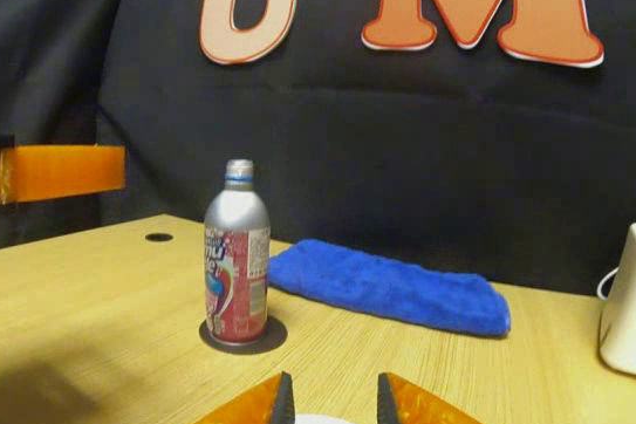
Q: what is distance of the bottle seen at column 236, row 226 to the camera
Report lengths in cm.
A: Approximately 31.9 centimetres.
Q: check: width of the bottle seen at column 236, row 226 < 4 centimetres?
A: No
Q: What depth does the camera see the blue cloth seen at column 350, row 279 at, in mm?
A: The camera is 511 millimetres from the blue cloth seen at column 350, row 279.
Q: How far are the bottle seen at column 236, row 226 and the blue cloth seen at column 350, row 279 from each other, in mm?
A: About 239 millimetres.
